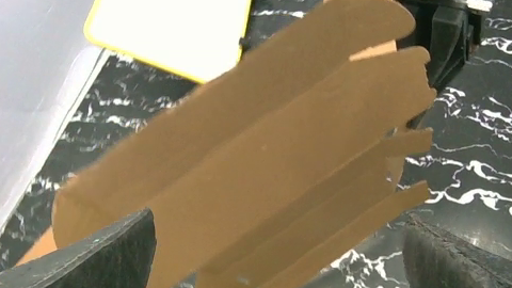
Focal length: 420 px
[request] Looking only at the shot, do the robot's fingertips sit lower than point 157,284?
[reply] no
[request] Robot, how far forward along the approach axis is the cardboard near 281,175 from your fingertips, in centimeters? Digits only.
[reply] 10.2
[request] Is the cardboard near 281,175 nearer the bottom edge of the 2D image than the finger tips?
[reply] no
